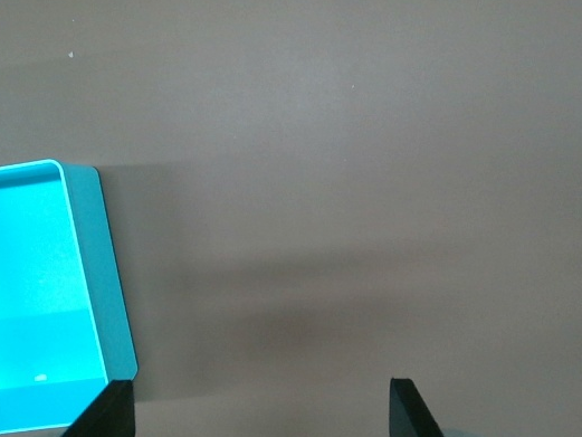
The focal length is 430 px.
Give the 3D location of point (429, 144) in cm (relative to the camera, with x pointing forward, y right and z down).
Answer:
(56.0, 17.9, -9.5)

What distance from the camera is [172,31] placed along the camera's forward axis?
0.55 meters

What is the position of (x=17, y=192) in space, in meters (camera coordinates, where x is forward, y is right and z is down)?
(0.588, -0.375, -0.035)

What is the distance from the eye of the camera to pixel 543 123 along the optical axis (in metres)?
0.55

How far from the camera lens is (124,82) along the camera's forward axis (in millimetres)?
562

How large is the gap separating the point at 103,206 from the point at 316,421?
0.43 metres

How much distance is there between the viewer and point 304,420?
0.62 metres

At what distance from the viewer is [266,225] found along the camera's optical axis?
1.915 ft

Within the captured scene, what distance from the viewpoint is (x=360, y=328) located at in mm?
601

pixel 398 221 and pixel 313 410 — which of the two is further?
pixel 313 410

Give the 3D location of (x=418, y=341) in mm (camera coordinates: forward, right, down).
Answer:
(601, 178, 171)

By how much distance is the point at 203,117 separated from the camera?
56.6cm

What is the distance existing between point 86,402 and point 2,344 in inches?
6.63

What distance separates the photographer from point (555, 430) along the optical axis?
0.61 m

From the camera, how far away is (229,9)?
54.4cm

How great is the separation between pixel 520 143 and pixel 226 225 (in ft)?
1.31

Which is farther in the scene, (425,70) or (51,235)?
(51,235)

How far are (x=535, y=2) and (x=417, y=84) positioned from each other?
0.17m

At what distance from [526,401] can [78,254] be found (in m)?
0.63

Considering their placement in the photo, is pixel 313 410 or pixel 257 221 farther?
pixel 313 410

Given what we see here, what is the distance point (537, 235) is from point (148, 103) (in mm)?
544
